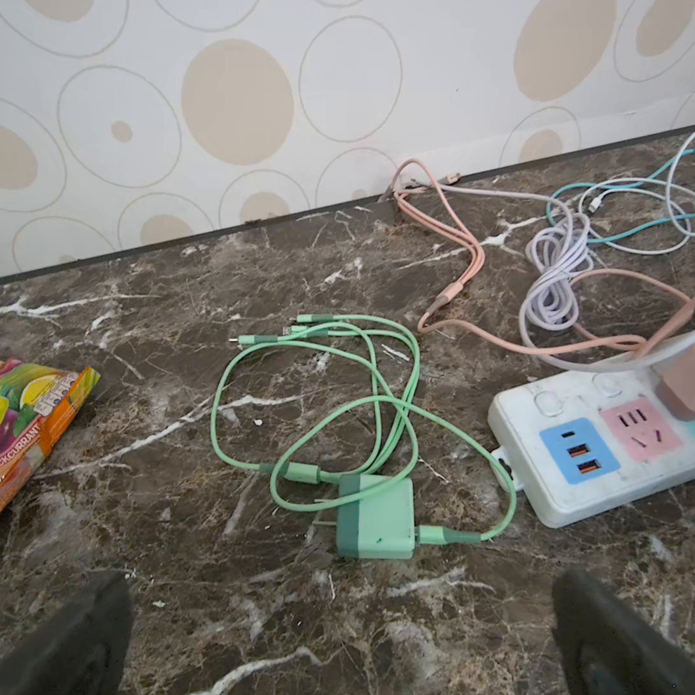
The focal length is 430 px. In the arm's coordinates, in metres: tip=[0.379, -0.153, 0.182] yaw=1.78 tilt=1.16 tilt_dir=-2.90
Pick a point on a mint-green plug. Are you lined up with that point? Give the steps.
Mint-green plug: at (376, 518)
Spot straight below the gripper: (359, 678)
Gap right in the picture ≈ 0.014 m
Gap up in the picture ≈ 0.069 m
Picture right, in the arm's axes = (cos(yaw), sin(yaw)) = (cos(1.78), sin(1.78)) = (-0.208, 0.978)
Picture up, in the arm's axes = (-sin(yaw), cos(yaw)) = (-0.978, -0.208)
Move = gap right × picture right + gap up × picture up = 0.014 × (-0.208, 0.978) + 0.069 × (-0.978, -0.208) = (-0.070, -0.001) m
Goal = tip + move = (0.379, -0.153) + (-0.070, -0.001) = (0.309, -0.154) m
Distance to move = √((-0.070)² + (-0.001)²) = 0.070 m
Lined up (within 0.02 m)? 0.070 ≥ 0.02, so no
